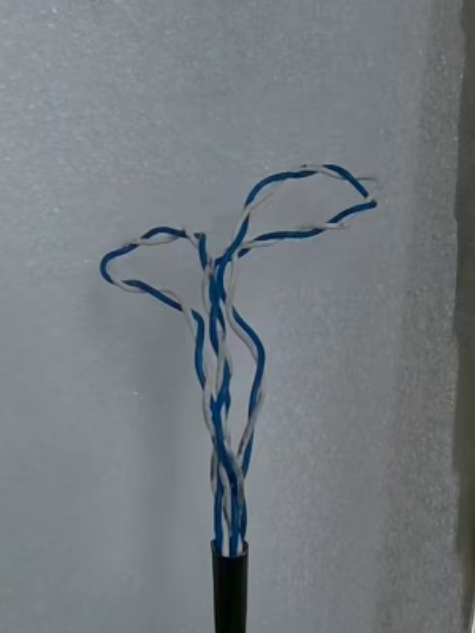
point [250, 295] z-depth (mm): 140
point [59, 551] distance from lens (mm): 143
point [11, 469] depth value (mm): 138
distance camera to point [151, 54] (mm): 128
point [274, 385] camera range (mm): 144
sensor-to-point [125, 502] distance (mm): 144
